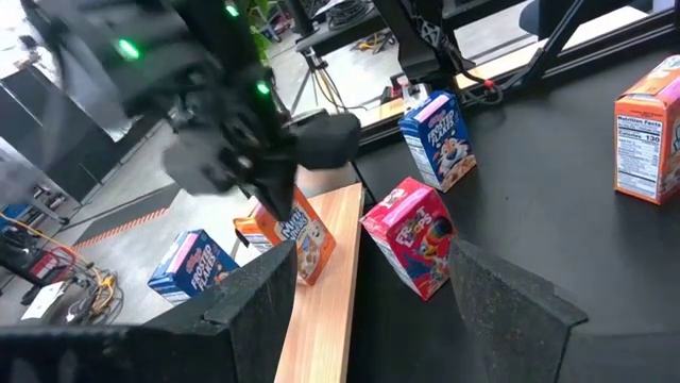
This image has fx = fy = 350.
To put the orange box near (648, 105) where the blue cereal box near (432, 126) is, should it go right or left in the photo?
Left.

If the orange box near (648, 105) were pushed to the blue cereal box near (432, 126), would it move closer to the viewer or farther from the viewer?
Farther.

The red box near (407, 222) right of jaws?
Yes.

